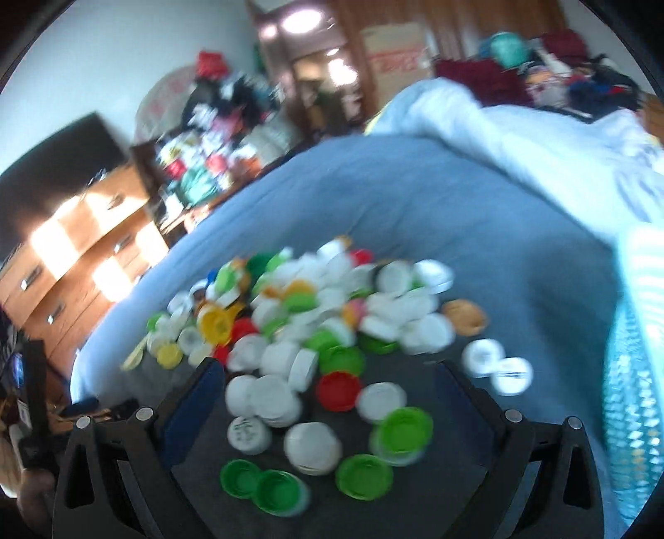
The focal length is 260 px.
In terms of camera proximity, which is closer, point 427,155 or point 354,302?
point 354,302

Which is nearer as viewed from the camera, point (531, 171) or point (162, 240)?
point (531, 171)

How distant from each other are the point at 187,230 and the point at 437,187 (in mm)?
1235

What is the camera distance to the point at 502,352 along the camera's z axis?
17.6 centimetres

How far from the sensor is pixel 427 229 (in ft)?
1.154

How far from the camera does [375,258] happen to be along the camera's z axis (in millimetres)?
324

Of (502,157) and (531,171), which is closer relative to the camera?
(531,171)

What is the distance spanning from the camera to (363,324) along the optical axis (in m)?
0.207

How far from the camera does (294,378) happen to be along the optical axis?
7.06 inches

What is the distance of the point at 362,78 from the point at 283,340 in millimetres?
1937

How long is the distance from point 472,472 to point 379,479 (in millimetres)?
64

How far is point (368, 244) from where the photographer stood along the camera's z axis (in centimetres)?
35.2

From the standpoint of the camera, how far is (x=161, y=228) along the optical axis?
41.20 inches

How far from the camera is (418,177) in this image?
1.721ft

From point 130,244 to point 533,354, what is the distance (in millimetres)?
1282

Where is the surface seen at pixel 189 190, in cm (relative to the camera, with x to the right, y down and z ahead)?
(-78.1, -55.3, 123.0)

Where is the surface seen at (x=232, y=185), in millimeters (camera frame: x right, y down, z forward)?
(-558, -603, 1353)
